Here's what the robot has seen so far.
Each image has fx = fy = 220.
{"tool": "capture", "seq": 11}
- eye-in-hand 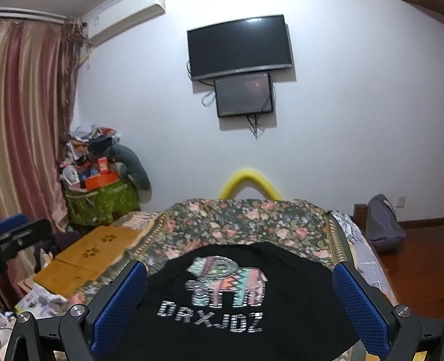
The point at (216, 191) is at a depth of 69.3 inches.
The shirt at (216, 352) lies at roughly 10.2 inches from the camera.
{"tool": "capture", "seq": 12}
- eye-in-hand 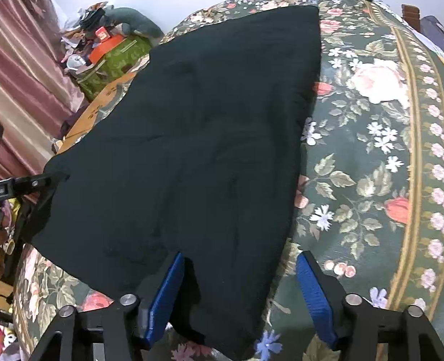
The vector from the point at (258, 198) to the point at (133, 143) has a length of 4.8 inches.
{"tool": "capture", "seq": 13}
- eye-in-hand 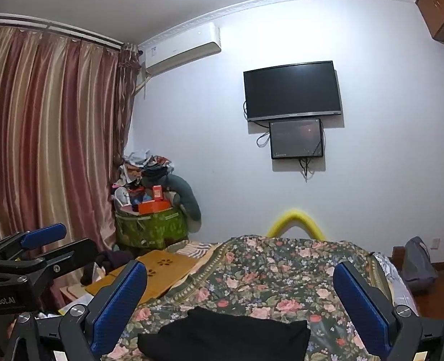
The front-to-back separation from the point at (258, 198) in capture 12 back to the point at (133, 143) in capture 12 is 2.4 inches.
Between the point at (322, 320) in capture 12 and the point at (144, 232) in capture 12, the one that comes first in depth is the point at (322, 320) in capture 12.
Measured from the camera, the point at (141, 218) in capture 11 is 47.4 inches away.
